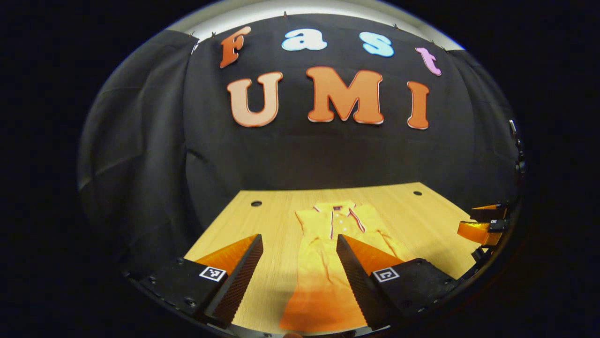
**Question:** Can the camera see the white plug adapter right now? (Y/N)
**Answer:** N

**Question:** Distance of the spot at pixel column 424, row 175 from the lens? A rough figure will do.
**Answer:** 670 millimetres

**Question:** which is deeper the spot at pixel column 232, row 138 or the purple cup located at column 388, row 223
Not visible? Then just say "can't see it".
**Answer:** can't see it

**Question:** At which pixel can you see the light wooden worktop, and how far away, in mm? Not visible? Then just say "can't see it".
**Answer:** column 421, row 220, 409 millimetres

